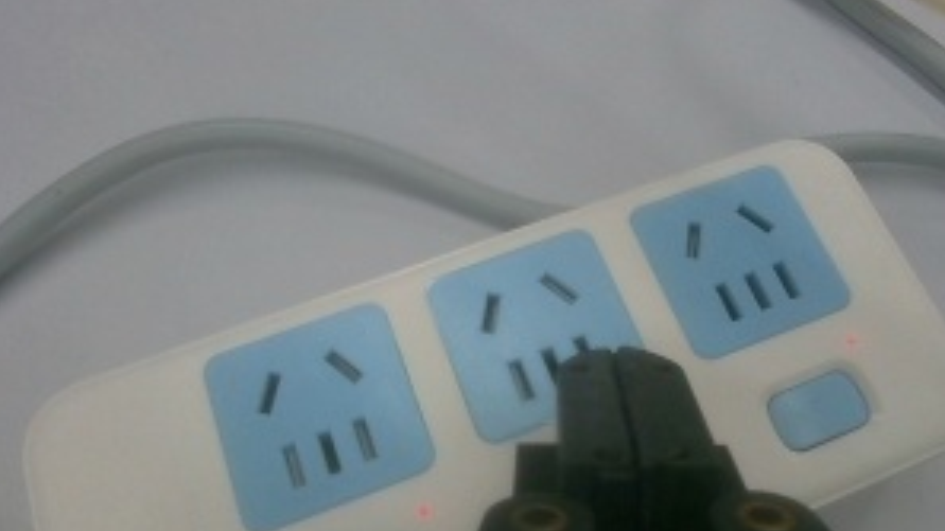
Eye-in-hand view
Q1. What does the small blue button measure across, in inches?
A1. 0.5

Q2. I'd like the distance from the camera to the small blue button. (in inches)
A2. 5.0

